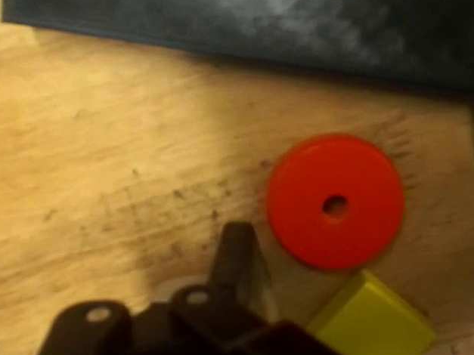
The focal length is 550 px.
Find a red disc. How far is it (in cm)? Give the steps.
Pixel: (336, 194)
Edges: (267, 202), (403, 202)
Size in pixels = 403 − 267 = 136 px
True size ≈ 3.6 cm
Depth = focal length × true size ÷ size in pixels = 550 × 3.6 ÷ 136 = 14.6 cm
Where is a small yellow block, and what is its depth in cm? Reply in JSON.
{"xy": [370, 326], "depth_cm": 15.4}
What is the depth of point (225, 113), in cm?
14.7
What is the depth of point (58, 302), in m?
0.157
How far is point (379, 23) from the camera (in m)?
0.128
